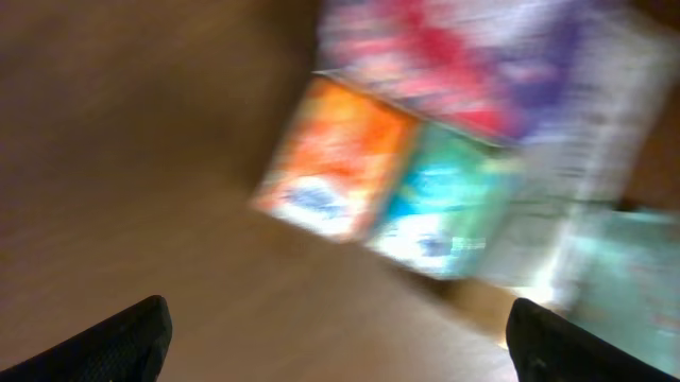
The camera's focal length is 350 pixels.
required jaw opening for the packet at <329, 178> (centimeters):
5.8
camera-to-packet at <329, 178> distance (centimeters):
17.9
